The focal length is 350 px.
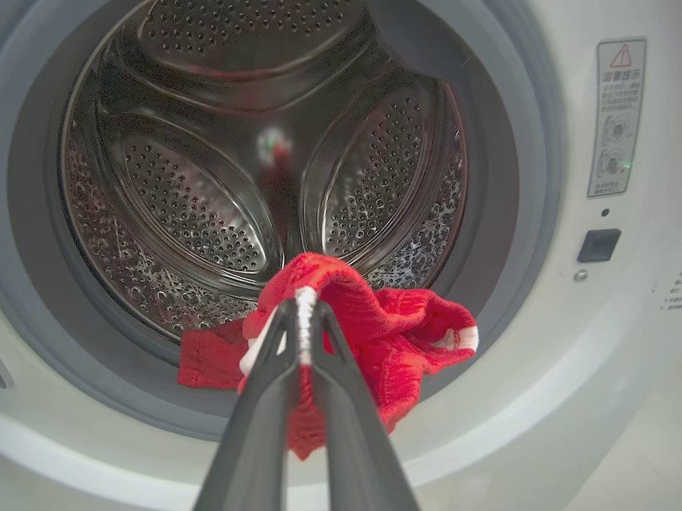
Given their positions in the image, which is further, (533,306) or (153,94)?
(153,94)

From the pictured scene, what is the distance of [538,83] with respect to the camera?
0.17 meters

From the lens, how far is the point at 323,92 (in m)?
0.44

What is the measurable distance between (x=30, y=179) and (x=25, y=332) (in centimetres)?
9.0

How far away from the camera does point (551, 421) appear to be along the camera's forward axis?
286 millimetres

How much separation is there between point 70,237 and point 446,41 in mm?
258

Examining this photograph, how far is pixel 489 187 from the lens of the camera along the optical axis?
0.708 feet

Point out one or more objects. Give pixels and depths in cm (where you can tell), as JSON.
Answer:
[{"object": "grey gasket", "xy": [22, 304], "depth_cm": 17.2}, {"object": "clothes", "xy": [385, 326]}]

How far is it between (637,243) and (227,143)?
42.5cm

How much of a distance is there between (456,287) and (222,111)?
0.35m

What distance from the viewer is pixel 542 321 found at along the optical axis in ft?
0.80

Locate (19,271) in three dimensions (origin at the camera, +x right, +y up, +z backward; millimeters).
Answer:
(-174, -8, -166)

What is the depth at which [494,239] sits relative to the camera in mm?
220

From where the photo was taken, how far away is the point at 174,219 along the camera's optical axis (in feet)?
1.64

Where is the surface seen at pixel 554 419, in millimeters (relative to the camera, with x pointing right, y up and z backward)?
(168, -130, -284)

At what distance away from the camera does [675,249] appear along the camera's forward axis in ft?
0.70

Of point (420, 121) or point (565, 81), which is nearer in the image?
point (565, 81)

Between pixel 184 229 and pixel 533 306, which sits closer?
pixel 533 306
